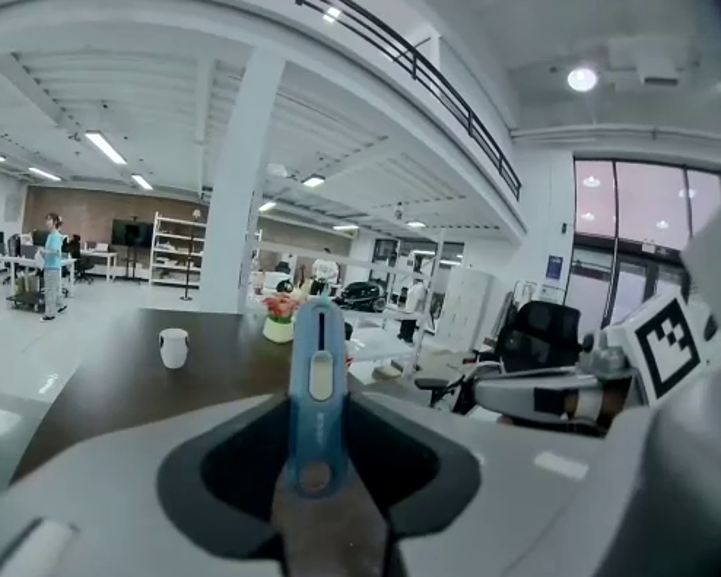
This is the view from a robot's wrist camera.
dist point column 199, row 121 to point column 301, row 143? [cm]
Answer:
126
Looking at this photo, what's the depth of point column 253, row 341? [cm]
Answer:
75
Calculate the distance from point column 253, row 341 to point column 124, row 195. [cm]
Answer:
589
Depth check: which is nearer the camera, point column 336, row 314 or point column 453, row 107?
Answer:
point column 336, row 314
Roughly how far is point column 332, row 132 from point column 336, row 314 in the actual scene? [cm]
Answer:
271
